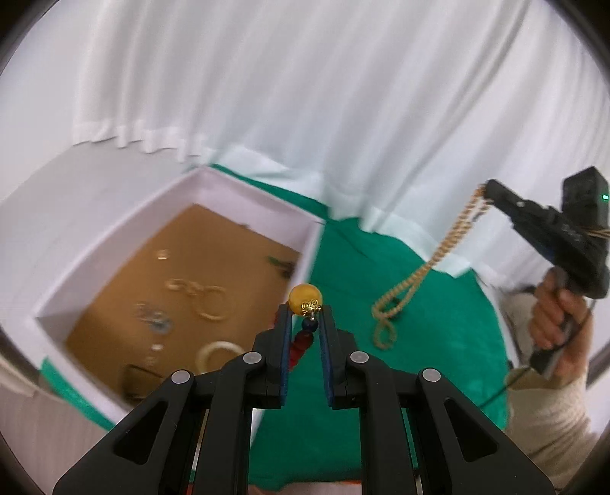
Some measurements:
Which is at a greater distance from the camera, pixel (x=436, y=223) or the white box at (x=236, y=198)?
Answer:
pixel (x=436, y=223)
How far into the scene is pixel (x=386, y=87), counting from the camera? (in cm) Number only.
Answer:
47.7
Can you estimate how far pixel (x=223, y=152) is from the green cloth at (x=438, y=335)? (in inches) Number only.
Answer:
31.2
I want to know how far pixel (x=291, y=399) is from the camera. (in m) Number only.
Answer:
0.301
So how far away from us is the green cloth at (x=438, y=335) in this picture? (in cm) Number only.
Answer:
53.3
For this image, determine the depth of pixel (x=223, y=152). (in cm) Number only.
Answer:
61.9
